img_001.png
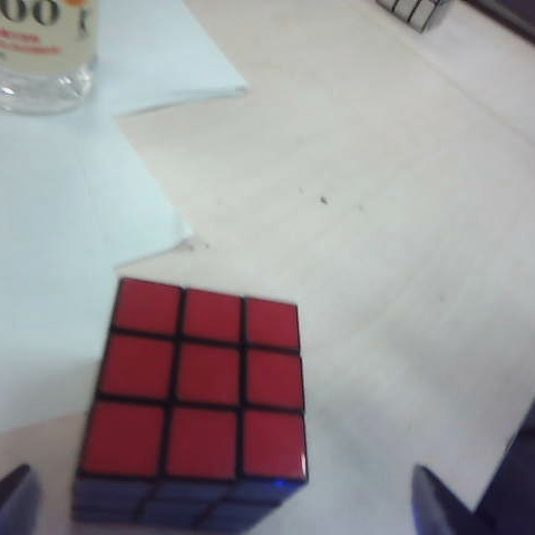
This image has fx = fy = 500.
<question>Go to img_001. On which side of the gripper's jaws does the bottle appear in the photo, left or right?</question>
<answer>Left.</answer>
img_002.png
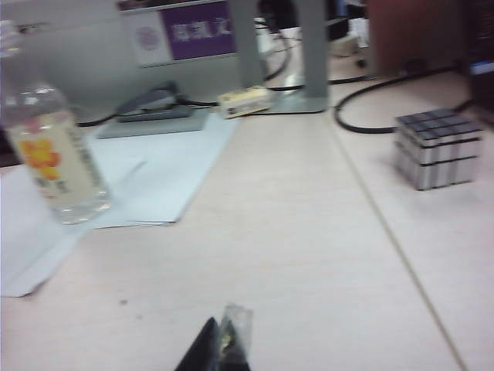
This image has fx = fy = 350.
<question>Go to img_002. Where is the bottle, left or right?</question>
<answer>Left.</answer>
